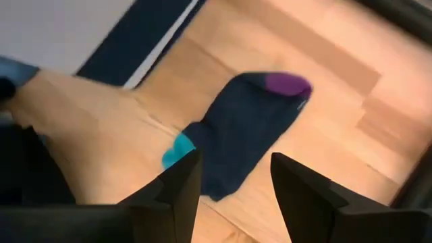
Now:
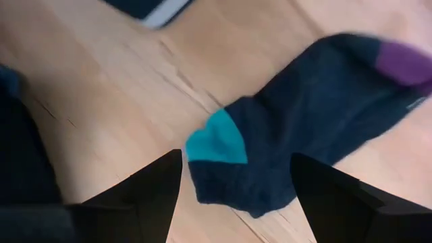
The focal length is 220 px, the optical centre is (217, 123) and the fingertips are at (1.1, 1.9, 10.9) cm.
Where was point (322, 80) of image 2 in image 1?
[238, 102]
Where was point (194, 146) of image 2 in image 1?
[166, 159]
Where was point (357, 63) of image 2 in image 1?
[255, 88]
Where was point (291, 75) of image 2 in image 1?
[220, 102]
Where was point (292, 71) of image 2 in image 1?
[220, 100]
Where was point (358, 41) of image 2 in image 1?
[252, 76]
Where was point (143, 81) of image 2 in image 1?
[129, 125]
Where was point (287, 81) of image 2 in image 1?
[219, 106]
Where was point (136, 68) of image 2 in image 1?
[122, 117]
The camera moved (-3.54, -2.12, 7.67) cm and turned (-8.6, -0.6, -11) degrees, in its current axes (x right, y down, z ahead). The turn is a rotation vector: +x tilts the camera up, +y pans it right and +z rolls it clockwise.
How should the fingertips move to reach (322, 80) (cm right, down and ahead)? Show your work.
Same point in image 1: (238, 102)
Lens distortion: small
Corrected for the turn = (238, 102) rotated by (8.6, 0.6, 11) degrees = (248, 73)
Disparity in x = 248 - 322 = -74 px
Pixels from centre = 248 - 217 = 31 px
Depth = (focal length · move right - pixels from centre · move ahead) / disparity = (220 · (-3.54) - 31 · 7.67) / (-74) = (-778.8 - 237.77) / (-74) = -1016.57 / (-74) = 13.7 cm
Right of the camera = (x - centre x) · depth / focal length = (322 - 217) · 13.7 / 220 = 6.5 cm
Down from the camera = (y - centre y) · depth / focal length = (80 - 123) · 13.7 / 220 = -2.7 cm
From the fingertips = (right, down, depth) - fingertips = (6.5, -2.7, 13.7) - (1.1, 1.9, 10.9) = (5.4, -4.6, 2.8) cm
Between the fingers? no
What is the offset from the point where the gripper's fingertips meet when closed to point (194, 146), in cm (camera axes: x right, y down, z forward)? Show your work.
Same point in image 1: (166, 159)
Lens distortion: small
Corrected for the turn = (166, 159) rotated by (8.6, 0.6, 11) degrees = (166, 116)
Disparity in y = 116 - 146 = -30 px
Pixels from centre = 116 - 123 = -7 px
Depth = (focal length · move down - pixels from centre · move ahead) / disparity = (220 · (-2.12) - (-7) · 7.67) / (-30) = (-466.4 - (-53.69)) / (-30) = -412.71 / (-30) = 13.8 cm
Right of the camera = (x - centre x) · depth / focal length = (194 - 217) · 13.8 / 220 = -1.4 cm
Down from the camera = (y - centre y) · depth / focal length = (146 - 123) · 13.8 / 220 = 1.4 cm
From the fingertips = (right, down, depth) - fingertips = (-1.4, 1.4, 13.8) - (1.1, 1.9, 10.9) = (-2.5, -0.5, 2.9) cm
Between the fingers? no
